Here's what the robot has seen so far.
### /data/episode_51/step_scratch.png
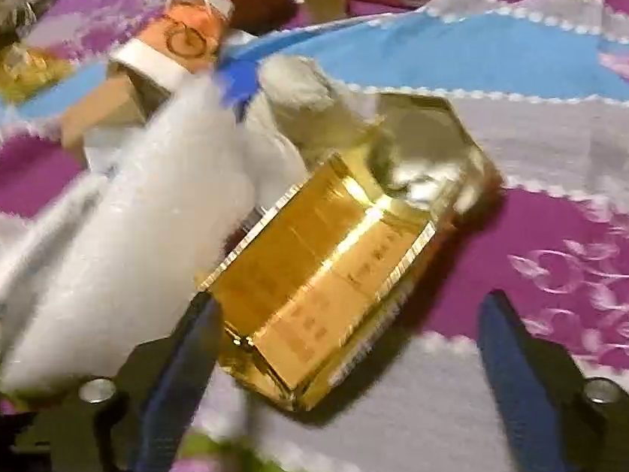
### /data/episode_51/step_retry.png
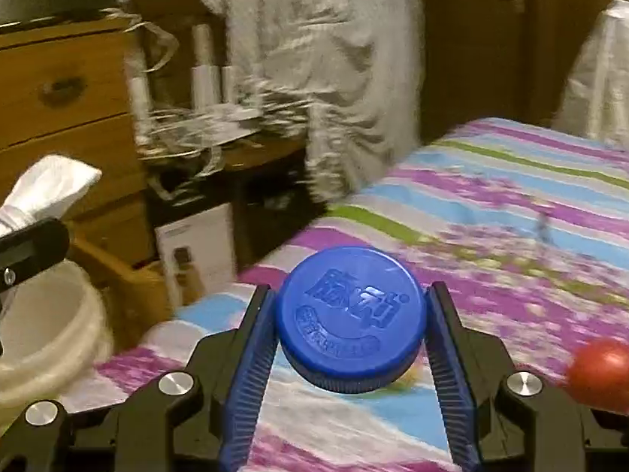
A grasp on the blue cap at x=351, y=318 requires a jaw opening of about 36 mm.
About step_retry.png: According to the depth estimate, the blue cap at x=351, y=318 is 106 mm from the camera.
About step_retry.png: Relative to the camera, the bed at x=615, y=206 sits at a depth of 741 mm.
